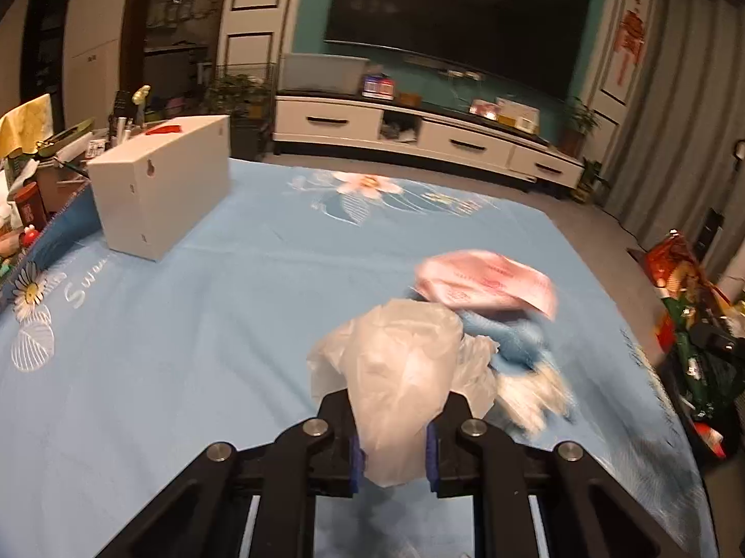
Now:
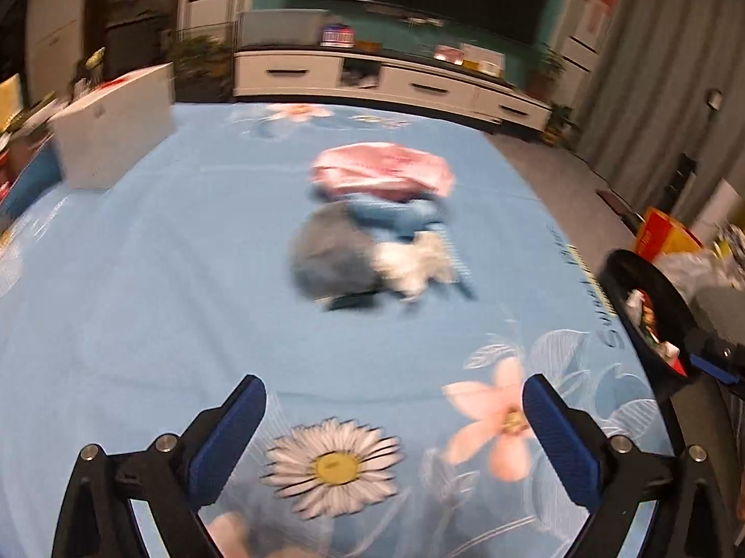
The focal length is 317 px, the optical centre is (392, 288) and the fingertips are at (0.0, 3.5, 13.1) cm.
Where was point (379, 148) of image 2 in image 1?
[485, 259]
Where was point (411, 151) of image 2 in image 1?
[513, 263]
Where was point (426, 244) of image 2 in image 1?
[545, 381]
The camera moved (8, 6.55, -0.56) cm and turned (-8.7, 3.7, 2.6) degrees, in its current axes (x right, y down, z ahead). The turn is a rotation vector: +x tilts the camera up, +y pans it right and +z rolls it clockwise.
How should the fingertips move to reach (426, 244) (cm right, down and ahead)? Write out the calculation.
Match in image 1: (545, 381)
Lens distortion: too large to triangulate
Depth: about 23.4 cm
Right of the camera = (x - centre x) * depth / focal length = (426 - 392) * 23.4 / 317 = 2.5 cm
Down from the camera = (y - centre y) * depth / focal length = (244 - 288) * 23.4 / 317 = -3.2 cm
From the fingertips = (right, down, depth) - fingertips = (2.5, -3.2, 23.4) - (0.0, 3.5, 13.1) = (2.5, -6.7, 10.3) cm
Between the fingers? no
